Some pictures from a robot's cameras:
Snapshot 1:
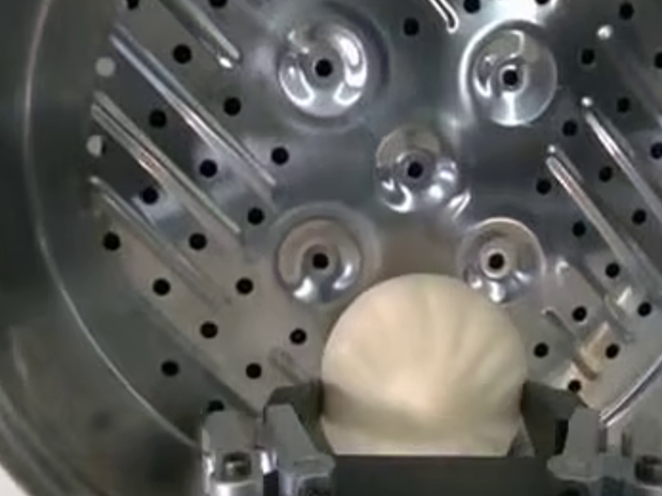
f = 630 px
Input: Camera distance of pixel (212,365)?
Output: 9.9 inches
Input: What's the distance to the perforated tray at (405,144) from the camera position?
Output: 9.4 inches
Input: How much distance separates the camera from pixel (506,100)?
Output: 9.3 inches
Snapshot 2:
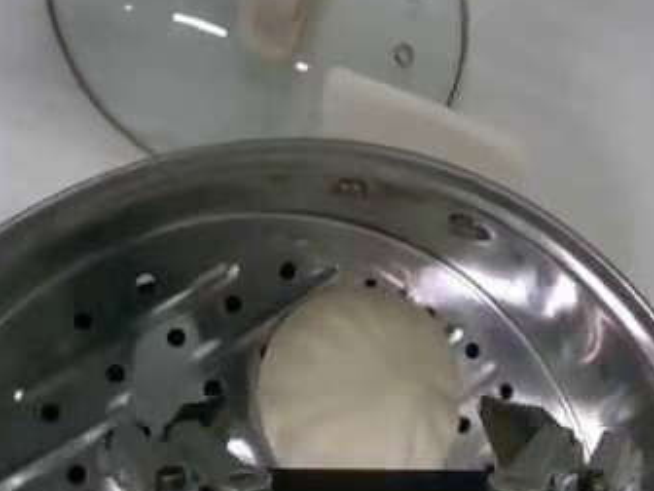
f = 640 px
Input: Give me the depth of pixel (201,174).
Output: 8.5 inches
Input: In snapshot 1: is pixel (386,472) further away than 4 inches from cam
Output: yes
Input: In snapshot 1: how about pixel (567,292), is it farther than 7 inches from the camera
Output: yes
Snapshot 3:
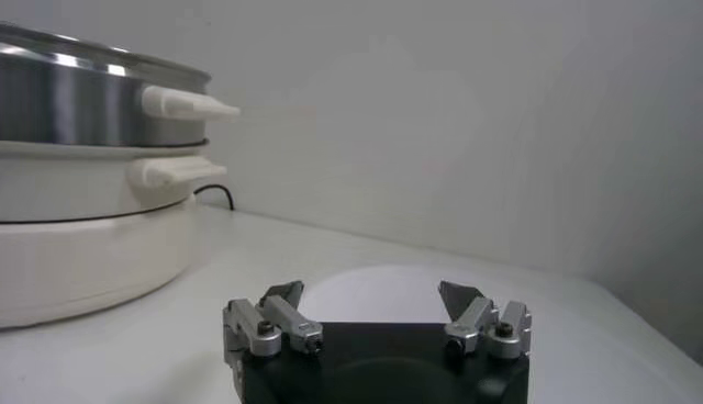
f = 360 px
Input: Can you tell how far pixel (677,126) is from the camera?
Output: 21.2 inches
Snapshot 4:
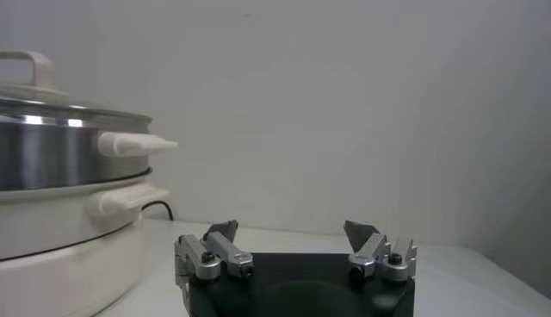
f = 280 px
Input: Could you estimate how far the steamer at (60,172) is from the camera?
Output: 9.8 inches
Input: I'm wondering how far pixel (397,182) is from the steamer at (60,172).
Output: 22.3 inches
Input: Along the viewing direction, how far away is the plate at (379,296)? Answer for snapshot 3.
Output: 15.9 inches
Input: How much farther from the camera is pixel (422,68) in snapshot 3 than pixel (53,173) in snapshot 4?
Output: 13.1 inches
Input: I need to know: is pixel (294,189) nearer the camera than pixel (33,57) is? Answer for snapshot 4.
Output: no
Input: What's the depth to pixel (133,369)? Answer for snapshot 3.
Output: 10.3 inches
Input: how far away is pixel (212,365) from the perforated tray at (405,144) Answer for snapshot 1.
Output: 4.5 inches
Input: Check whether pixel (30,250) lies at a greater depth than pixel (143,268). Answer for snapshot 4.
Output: no
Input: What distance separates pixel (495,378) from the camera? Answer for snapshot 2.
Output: 10.3 inches
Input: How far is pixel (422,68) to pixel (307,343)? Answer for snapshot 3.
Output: 20.9 inches
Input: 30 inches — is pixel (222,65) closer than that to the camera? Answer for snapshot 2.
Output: yes
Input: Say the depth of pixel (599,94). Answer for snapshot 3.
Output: 21.5 inches
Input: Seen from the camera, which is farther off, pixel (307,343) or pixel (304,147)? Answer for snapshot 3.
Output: pixel (304,147)
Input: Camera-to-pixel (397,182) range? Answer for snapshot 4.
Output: 23.4 inches
